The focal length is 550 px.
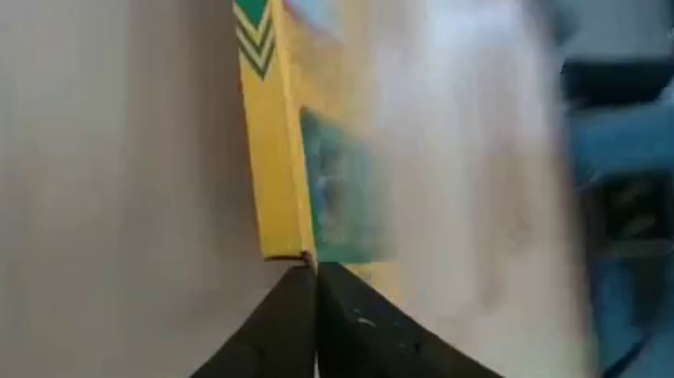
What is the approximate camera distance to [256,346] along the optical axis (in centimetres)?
6.9

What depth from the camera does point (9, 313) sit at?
9.9 cm

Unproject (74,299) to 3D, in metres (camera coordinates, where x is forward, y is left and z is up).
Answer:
(0.109, 0.056, -0.024)

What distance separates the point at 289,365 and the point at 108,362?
0.218 ft

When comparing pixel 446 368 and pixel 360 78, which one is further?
pixel 360 78

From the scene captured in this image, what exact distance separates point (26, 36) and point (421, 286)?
158 mm

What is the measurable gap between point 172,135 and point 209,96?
1.8cm

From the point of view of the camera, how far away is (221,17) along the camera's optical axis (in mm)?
158

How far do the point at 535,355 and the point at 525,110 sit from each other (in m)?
0.14

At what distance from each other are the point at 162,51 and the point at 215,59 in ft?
0.06

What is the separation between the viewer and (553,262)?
0.32 m

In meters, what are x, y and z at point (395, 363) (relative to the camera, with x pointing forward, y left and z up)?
(0.067, -0.007, -0.021)

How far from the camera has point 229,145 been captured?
0.494 ft

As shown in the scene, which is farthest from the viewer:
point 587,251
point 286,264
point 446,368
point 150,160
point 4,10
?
point 587,251

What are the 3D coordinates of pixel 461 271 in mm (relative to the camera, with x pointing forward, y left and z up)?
(239, -52, -35)

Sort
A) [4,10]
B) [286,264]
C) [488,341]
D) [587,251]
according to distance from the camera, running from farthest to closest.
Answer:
[587,251], [488,341], [286,264], [4,10]

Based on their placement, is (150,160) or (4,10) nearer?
(4,10)

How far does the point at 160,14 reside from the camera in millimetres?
141

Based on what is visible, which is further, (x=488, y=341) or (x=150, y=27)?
(x=488, y=341)

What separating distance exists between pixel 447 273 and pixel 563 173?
0.533 feet

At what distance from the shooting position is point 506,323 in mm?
262

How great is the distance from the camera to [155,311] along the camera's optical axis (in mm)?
123

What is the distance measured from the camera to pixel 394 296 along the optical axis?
0.20 m
